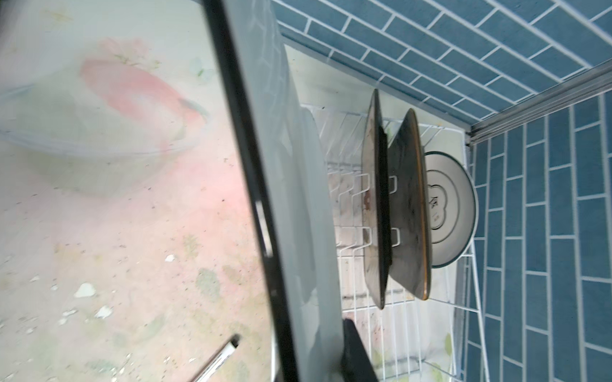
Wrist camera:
Query: Could you tell me how far apart the spot at pixel <443, 155> and the spot at pixel <475, 9> really are? Reply in plain English.
Result: The distance of the spot at pixel <443, 155> from the spot at pixel <475, 9> is about 0.217 metres.
Query: Report the depth value at the spot at pixel <598, 154>. Reply in plain English.
Result: The estimated depth of the spot at pixel <598, 154> from the camera is 0.385 metres.
Query: What is the distance between the camera and the spot at pixel <579, 77>? Reply in plain English.
Result: The camera sees the spot at pixel <579, 77> at a depth of 0.416 metres.
